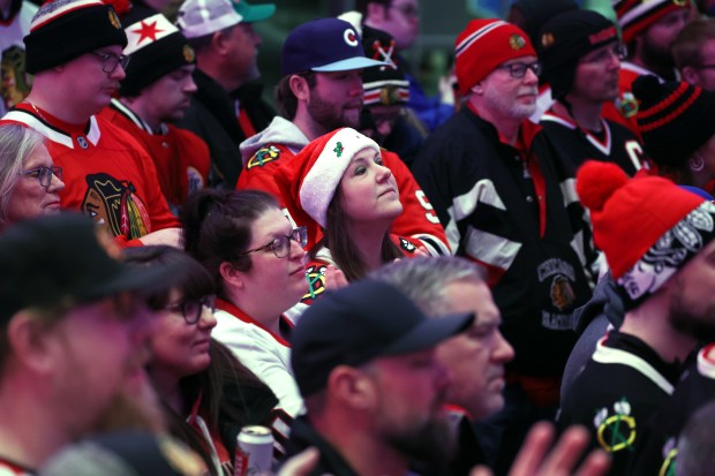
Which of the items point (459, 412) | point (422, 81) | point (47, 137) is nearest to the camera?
point (459, 412)

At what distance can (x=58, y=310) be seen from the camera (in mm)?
5809

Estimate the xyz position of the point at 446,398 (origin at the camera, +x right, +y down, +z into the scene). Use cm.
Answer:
(25, 44, 756)

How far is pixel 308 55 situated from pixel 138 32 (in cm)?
95

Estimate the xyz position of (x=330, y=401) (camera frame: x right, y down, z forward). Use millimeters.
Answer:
(-70, 421, 7078)

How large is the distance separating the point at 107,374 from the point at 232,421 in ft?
12.5

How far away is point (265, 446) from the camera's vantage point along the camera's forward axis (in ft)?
28.0

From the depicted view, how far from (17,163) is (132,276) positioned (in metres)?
4.39

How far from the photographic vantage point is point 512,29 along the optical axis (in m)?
15.3

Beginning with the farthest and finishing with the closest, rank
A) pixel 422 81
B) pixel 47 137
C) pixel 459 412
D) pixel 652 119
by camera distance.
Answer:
pixel 422 81
pixel 652 119
pixel 47 137
pixel 459 412

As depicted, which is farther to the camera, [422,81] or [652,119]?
[422,81]

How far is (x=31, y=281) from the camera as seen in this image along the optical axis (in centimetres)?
582

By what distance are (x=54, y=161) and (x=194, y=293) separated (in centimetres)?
236

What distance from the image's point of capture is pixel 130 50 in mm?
14289

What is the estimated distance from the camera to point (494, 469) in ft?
45.4

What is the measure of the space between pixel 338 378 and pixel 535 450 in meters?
0.90

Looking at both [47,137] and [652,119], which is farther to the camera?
[652,119]

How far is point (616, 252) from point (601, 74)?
7.18 m

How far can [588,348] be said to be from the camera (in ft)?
33.8

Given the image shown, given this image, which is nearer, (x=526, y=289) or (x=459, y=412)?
(x=459, y=412)

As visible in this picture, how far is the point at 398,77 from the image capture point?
1627 cm

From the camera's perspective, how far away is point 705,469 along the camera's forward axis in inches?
270

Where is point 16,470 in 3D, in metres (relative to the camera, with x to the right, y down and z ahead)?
(-0.73, 0.50, 5.89)
